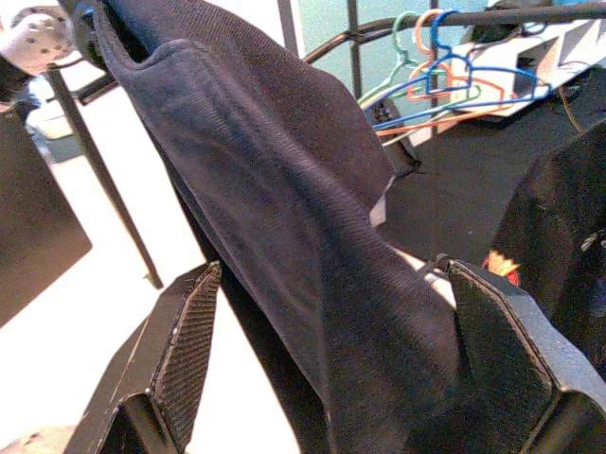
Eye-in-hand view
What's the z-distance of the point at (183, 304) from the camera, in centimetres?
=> ~8.5 centimetres.
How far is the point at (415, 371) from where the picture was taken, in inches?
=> ~3.7 inches.
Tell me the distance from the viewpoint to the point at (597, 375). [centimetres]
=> ~6.7 centimetres.
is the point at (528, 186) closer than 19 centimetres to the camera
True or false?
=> False.
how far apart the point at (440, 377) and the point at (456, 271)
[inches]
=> ~1.1 inches.
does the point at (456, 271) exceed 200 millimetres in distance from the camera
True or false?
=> False.
